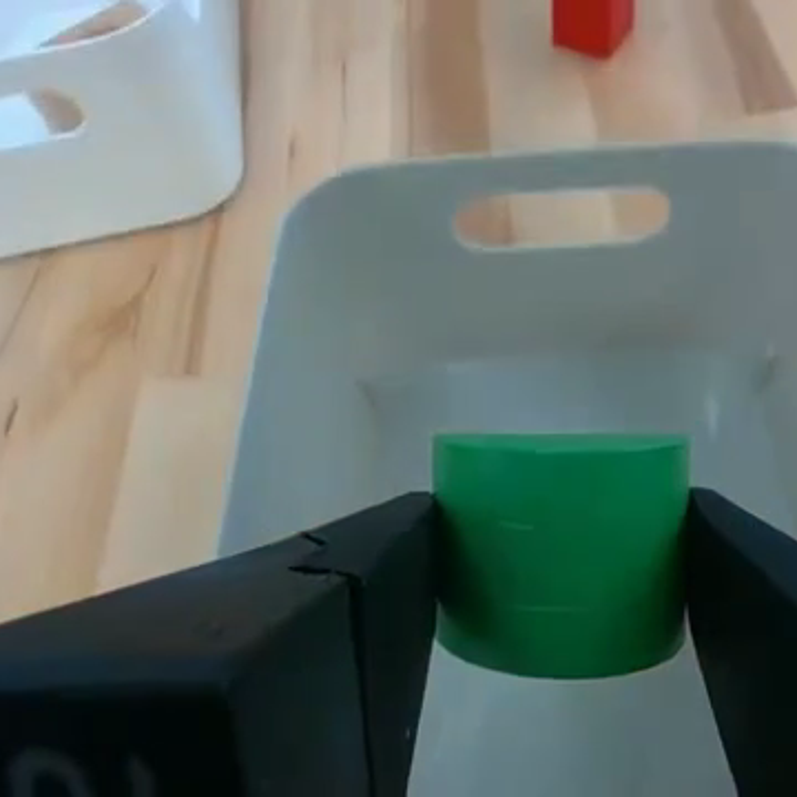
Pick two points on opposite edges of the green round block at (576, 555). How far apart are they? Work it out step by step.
True span ≈ 3.2 cm
Edges: (443, 555), (678, 555)
Span in pixels = 678 − 443 = 235 px
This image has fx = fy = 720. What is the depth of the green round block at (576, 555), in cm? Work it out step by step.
Depth = focal length × true span / span in pixels = 720 × 3.2 / 235 = 9.8 cm
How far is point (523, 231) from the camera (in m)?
0.28
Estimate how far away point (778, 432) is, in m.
0.21
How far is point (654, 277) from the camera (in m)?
0.21
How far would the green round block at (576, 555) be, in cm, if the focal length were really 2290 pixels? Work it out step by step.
Depth = focal length × true span / span in pixels = 2290 × 3.2 / 235 = 31.2 cm
